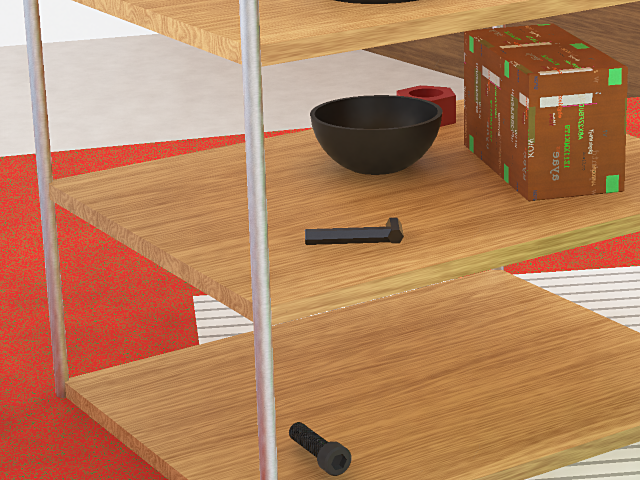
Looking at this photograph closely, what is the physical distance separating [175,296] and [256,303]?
0.456 m

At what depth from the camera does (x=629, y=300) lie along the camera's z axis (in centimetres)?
135.4

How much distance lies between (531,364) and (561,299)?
12.4cm

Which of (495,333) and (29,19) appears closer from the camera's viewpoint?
(29,19)

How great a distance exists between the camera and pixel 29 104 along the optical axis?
485.0 cm

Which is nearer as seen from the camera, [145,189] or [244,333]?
[145,189]

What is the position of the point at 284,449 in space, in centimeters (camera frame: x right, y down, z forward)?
(-2.2, 12.8, 110.5)

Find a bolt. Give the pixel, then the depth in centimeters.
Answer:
(322,449), 106.7 centimeters

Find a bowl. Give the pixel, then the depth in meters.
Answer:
(376, 143), 1.132 meters

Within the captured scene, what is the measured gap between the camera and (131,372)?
1224 millimetres

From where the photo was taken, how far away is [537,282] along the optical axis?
1.395 m

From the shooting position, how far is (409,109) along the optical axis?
3.936ft

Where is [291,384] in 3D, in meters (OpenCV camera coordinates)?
(-0.019, 0.096, 1.198)

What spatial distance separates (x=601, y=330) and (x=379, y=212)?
255 millimetres

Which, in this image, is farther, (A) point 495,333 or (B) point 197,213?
(A) point 495,333

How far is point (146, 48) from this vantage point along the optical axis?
17.834 ft

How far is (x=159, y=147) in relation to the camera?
1.779m

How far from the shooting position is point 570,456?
1098 millimetres

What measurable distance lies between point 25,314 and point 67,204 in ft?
0.785
